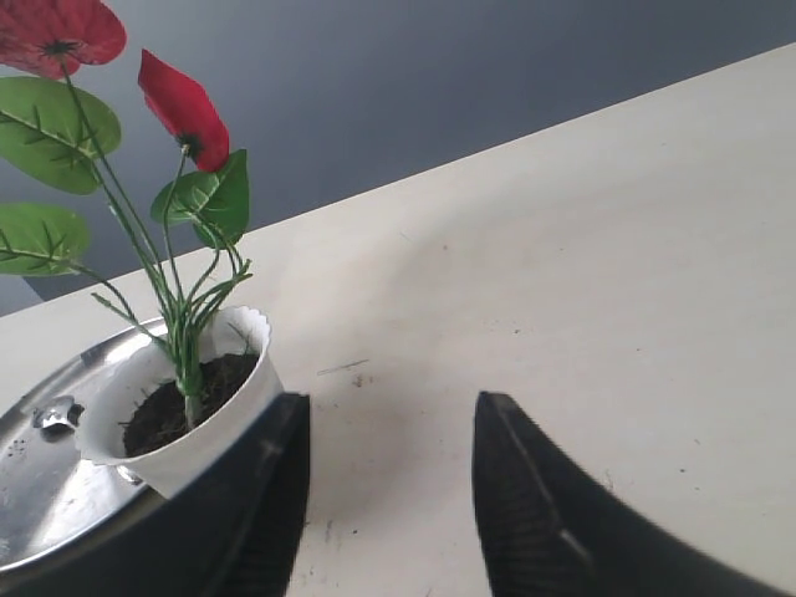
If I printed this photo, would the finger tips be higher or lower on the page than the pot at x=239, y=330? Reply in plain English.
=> In the photo, the finger tips appear lower than the pot at x=239, y=330.
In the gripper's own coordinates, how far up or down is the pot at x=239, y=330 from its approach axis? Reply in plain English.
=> For the arm to point straight at the pot at x=239, y=330, its up/down shift in the tool frame is 4.1 inches down.
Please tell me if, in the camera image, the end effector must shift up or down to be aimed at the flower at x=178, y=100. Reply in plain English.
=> From the wrist cam's viewpoint, getting the tool on the flower at x=178, y=100 means going up.
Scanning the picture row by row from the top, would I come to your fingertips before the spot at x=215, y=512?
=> Yes.
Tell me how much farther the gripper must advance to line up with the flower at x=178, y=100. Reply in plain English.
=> Looking down the gripper's axis, the fingertips are behind the flower at x=178, y=100 by 15.9 inches.
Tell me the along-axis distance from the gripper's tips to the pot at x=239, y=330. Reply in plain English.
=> Along where the gripper points, the separation between its tips and the pot at x=239, y=330 is 10.5 inches.
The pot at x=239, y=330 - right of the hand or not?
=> no
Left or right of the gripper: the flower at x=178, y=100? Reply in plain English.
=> The flower at x=178, y=100 lies to the gripper's left.
